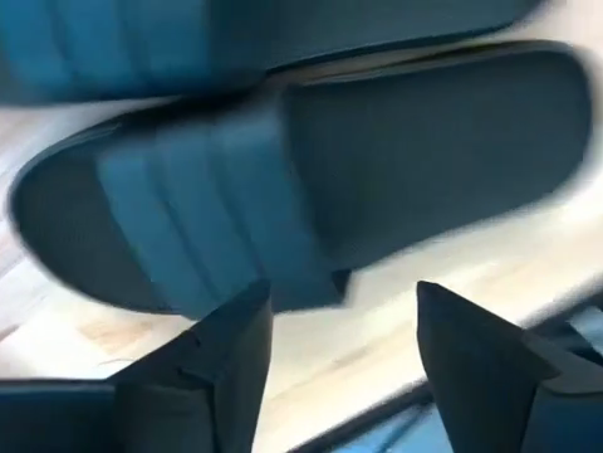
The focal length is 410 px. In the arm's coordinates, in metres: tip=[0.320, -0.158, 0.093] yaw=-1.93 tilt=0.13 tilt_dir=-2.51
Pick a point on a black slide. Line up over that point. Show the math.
Black slide: pixel (277, 186)
Spot straight below the gripper: (322, 214)
Offset right in the image ≈ -0.018 m
Offset up in the image ≈ 0.018 m
Image right, in the arm's axes = (cos(yaw), sin(yaw)) = (cos(-1.93), sin(-1.93)) = (-0.352, -0.936)
Image up, in the arm's axes = (-sin(yaw), cos(yaw)) = (0.936, -0.352)
Move = offset right · image right + offset up · image up = -0.018 · (-0.352, -0.936) + 0.018 · (0.936, -0.352) = (0.023, 0.011) m
Target = tip + move = (0.320, -0.158) + (0.023, 0.011) = (0.343, -0.147) m
Distance to move = √(0.023² + 0.011²) = 0.025 m
Already lined up (within 0.02 m)? 0.025 ≥ 0.02, so no
